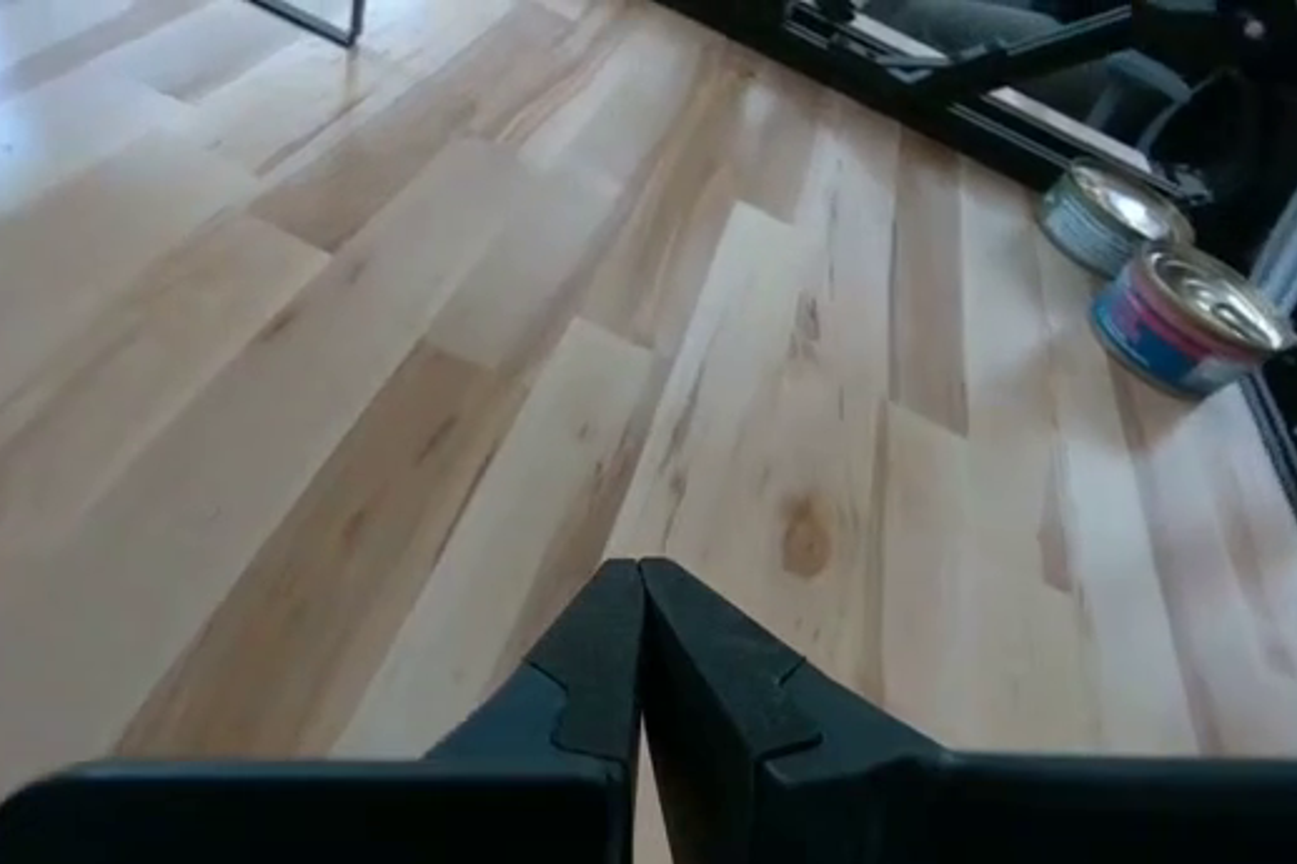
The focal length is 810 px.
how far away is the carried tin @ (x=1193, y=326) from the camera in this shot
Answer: About 16.2 inches.
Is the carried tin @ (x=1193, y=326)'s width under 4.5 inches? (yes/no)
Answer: Yes.
